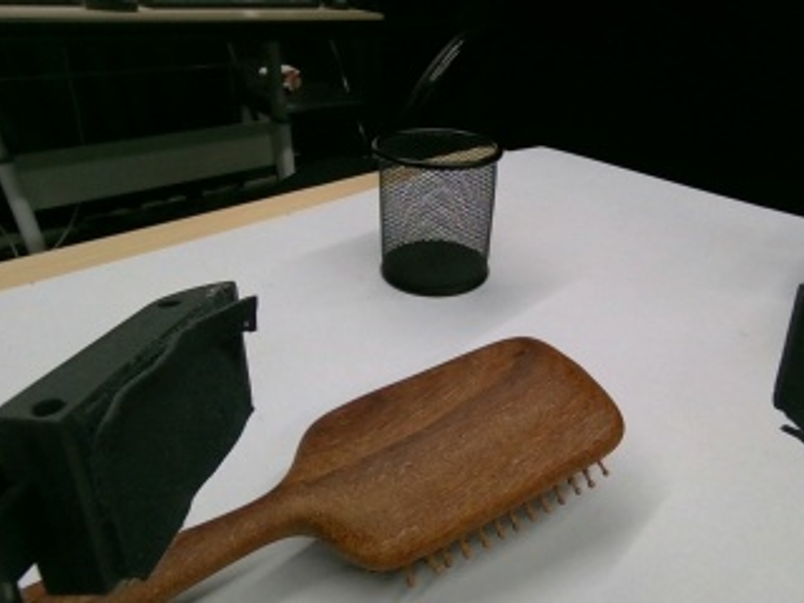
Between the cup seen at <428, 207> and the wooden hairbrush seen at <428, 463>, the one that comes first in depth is the wooden hairbrush.
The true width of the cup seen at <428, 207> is 7.8 cm.
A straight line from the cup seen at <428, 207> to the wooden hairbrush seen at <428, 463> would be 20.0 cm long.
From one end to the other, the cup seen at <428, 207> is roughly 12.4 cm.
